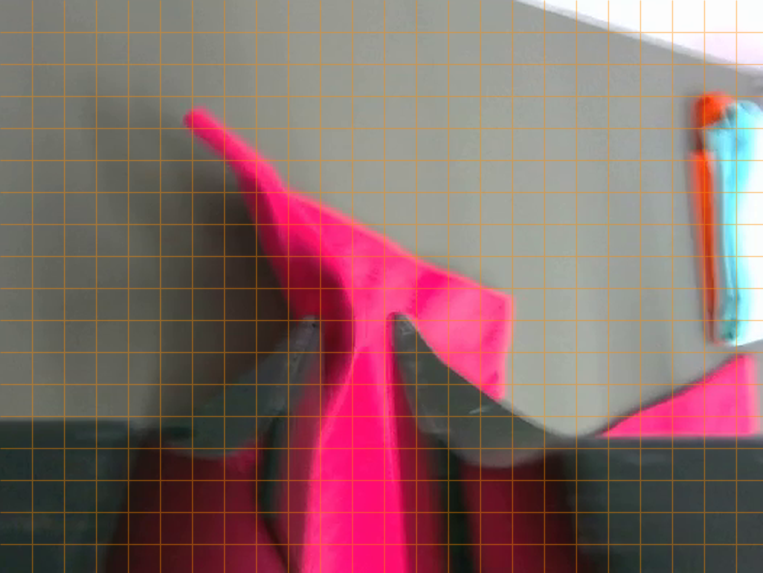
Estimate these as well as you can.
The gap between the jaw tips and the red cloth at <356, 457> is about 3.0 inches.
